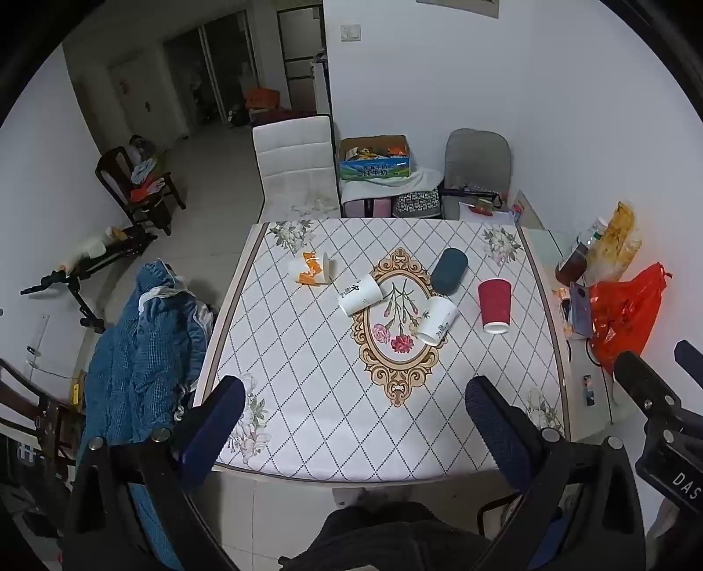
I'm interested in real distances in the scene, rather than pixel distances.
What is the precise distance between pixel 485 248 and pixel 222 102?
4.546 m

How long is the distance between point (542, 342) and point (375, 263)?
0.487m

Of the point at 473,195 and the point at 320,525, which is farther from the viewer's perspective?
the point at 473,195

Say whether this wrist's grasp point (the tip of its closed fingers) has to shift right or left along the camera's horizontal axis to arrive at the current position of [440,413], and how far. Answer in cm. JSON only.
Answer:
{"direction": "right", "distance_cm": 16.9}

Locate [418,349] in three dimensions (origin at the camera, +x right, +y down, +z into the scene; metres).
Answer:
(0.136, 0.112, 0.561)

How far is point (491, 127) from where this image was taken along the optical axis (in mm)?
1085

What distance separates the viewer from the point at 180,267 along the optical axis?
1677 millimetres

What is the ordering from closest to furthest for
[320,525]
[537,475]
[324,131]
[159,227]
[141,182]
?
1. [537,475]
2. [320,525]
3. [324,131]
4. [141,182]
5. [159,227]

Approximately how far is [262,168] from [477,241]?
1.101 metres

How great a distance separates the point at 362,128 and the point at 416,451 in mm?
1400

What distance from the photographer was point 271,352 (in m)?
0.569

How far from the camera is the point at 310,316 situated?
616 mm

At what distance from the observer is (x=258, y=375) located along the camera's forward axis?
54.0 centimetres

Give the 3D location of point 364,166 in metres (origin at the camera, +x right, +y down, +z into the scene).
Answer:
(0.040, -0.623, 1.156)

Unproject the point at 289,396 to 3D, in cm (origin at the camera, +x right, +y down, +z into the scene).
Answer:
(-13.8, 20.4, 51.3)

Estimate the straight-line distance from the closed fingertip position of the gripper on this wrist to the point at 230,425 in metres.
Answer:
0.067

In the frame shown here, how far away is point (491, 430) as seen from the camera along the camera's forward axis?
0.085m

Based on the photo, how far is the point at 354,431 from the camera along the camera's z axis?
1.544 ft

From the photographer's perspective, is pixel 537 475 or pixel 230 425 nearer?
pixel 537 475

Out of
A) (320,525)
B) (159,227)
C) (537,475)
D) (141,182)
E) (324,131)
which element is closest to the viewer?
(537,475)

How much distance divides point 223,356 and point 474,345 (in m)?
0.581

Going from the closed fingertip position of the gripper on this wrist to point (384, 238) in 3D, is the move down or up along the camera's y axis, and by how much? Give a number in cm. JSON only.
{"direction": "up", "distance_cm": 20.5}

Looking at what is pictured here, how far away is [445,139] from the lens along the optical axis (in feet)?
3.918

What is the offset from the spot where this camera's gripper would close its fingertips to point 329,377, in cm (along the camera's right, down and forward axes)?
(-5.6, 12.9, 40.5)

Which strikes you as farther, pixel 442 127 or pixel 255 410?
pixel 442 127

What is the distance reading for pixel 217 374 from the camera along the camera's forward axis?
0.539m

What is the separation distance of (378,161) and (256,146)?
61.8 centimetres
